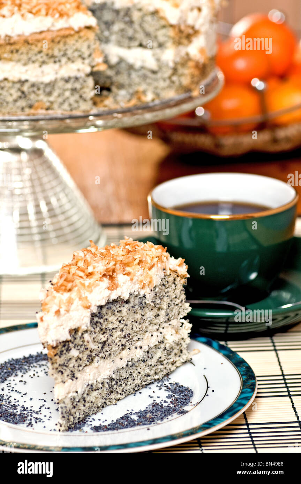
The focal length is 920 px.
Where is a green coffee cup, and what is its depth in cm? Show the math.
Location: (227, 235)
Edge pixels: (150, 212), (289, 244)
Apparent span = √((289 − 150)² + (244 − 212)²) = 143 px
Real span ≈ 9.2 cm
Distance = focal length × real span / apparent span = 920 × 9.2 / 143 = 59.2 cm
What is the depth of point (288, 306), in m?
0.574
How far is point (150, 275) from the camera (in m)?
0.538
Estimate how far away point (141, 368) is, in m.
0.545
